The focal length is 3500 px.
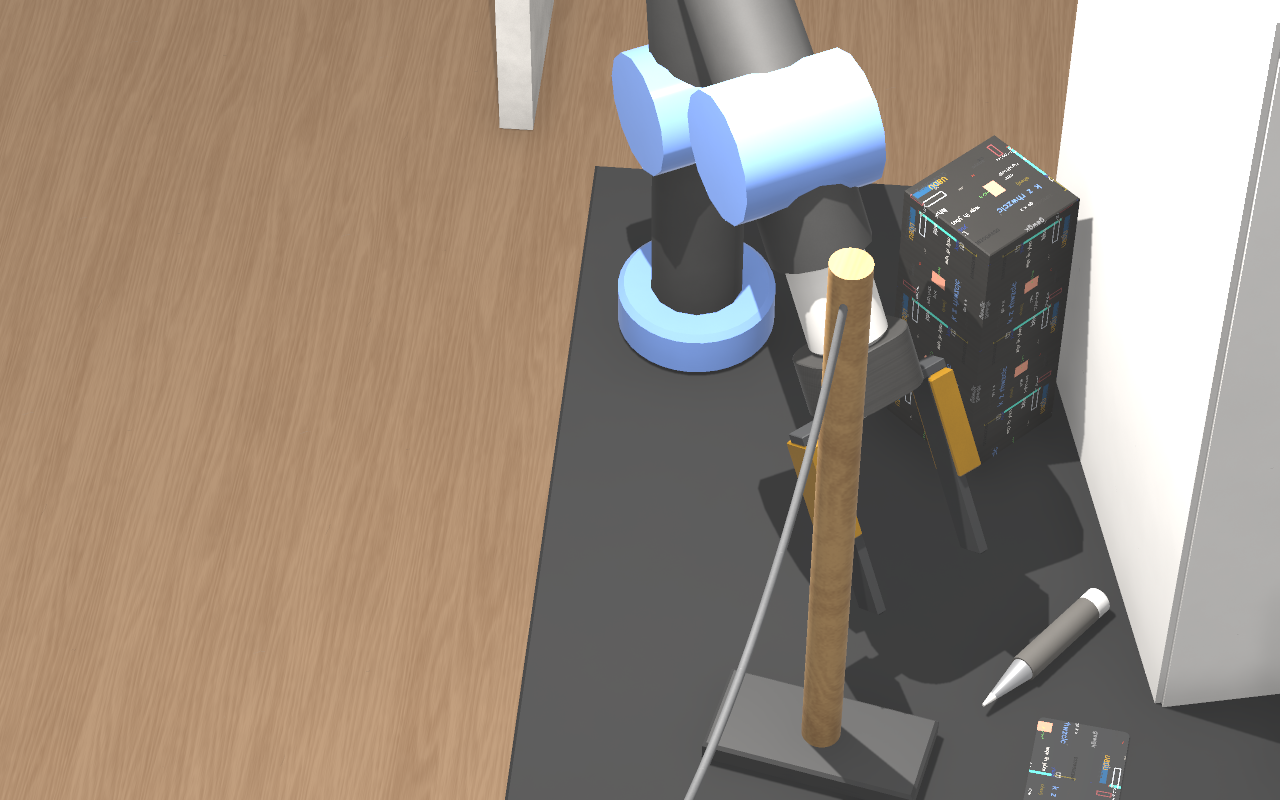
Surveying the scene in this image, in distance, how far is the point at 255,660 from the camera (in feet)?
9.52

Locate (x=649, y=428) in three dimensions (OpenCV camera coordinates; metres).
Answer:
(0.006, 0.018, 2.226)

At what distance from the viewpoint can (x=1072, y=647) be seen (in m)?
2.11

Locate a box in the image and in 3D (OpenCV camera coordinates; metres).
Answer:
(988,287), at (0.207, -0.067, 2.077)

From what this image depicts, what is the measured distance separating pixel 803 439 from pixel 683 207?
263 millimetres

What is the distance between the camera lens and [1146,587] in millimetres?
2068

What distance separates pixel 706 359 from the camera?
2.25 meters

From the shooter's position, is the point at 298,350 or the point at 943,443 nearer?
the point at 943,443

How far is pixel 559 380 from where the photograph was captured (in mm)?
3118

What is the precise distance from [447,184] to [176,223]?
0.26 meters

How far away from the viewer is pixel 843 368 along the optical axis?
1799 mm

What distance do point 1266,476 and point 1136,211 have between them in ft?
0.57

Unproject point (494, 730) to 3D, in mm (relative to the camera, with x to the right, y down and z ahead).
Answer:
(-119, 270, 2854)

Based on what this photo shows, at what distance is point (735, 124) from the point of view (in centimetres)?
188.9

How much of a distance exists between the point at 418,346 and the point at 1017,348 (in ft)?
3.57

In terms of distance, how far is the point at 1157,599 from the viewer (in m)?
2.04

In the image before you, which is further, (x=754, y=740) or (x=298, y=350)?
(x=298, y=350)
